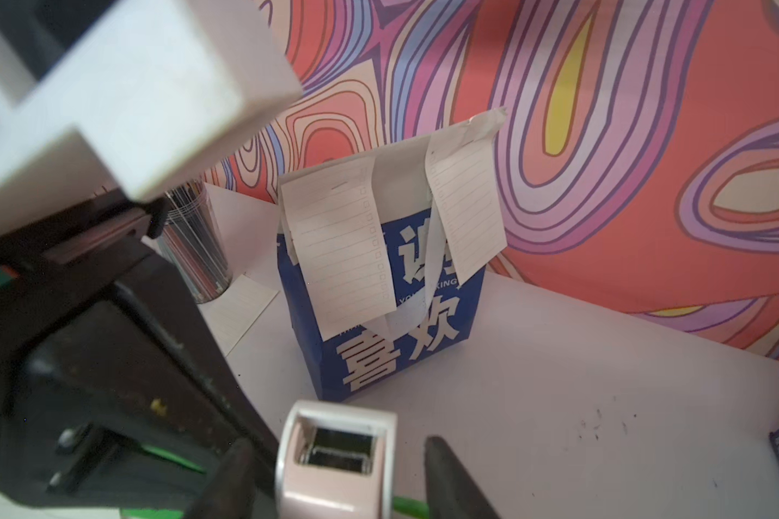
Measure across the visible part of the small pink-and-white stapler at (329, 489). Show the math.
Real size ≈ 3.1 cm
Opposite edges: (276, 486), (391, 493)
Apparent size = √((391 − 276)² + (493 − 486)²) = 115 px
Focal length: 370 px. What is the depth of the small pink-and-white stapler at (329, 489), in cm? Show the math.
Depth = focal length × real size / apparent size = 370 × 3.1 / 115 = 10.0 cm
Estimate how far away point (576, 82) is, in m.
0.402
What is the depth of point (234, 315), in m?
0.503
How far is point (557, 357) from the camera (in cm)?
45.0
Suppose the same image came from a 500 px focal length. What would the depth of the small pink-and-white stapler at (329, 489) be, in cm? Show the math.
Depth = focal length × real size / apparent size = 500 × 3.1 / 115 = 13.5 cm
